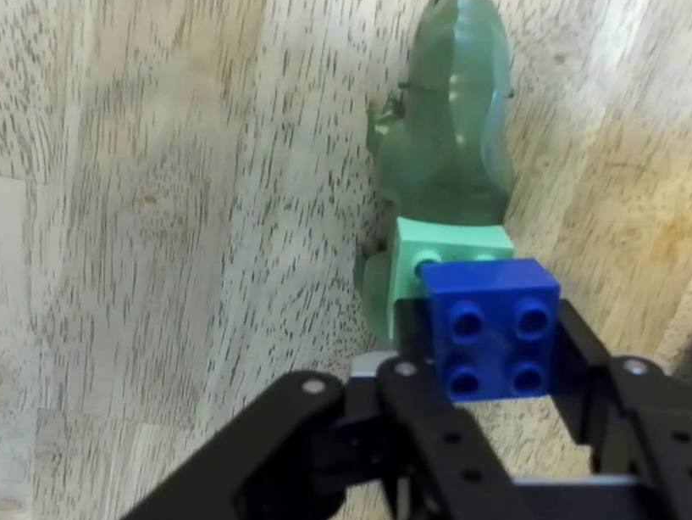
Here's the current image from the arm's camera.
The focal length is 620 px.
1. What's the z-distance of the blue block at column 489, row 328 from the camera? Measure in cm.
14.6
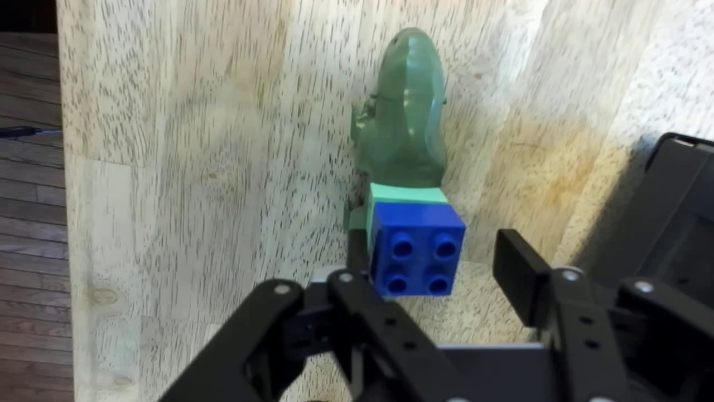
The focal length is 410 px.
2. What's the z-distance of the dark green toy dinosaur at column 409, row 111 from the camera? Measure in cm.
17.5
